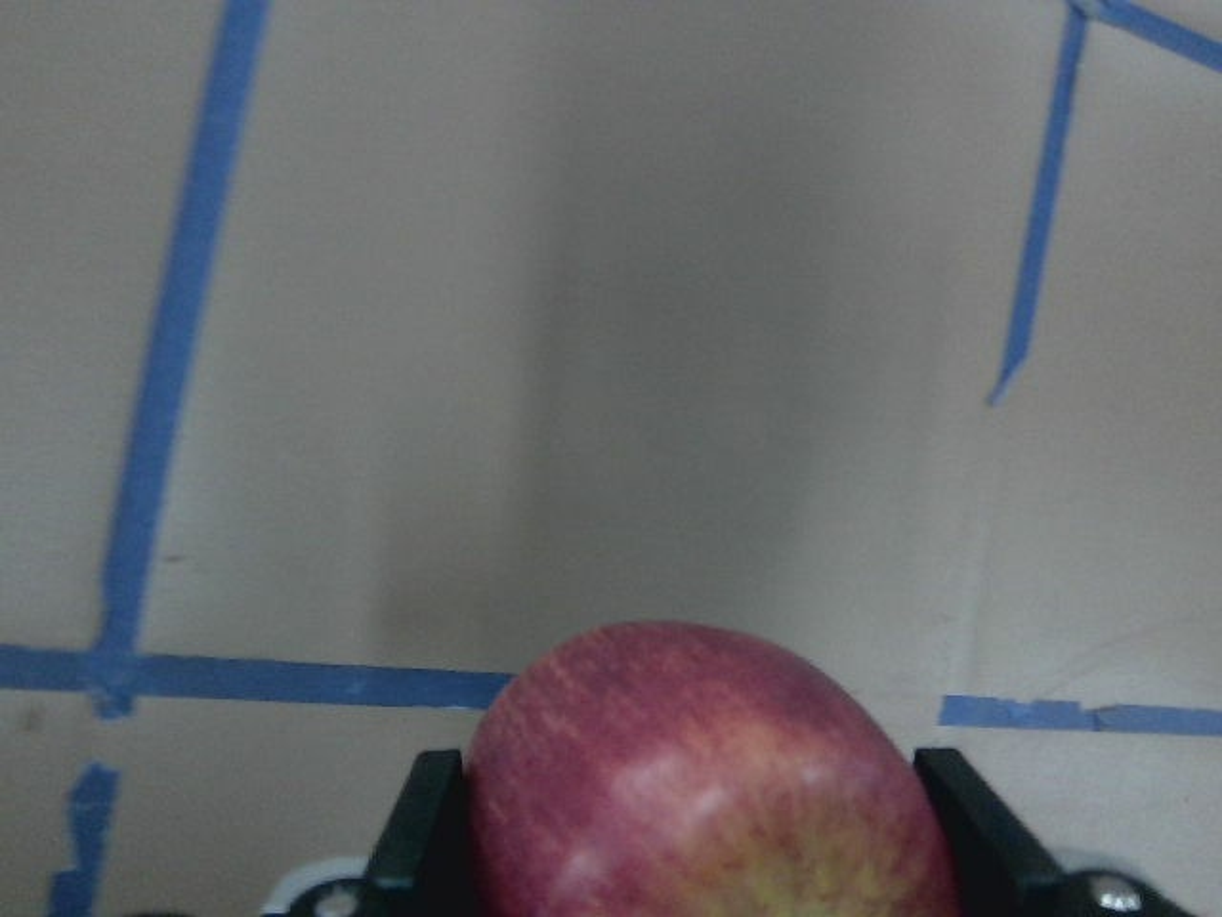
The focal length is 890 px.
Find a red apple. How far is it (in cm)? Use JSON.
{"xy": [669, 768], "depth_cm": 12.7}
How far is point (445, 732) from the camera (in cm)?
23.1
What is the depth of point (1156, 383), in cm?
30.9
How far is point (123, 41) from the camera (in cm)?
20.0
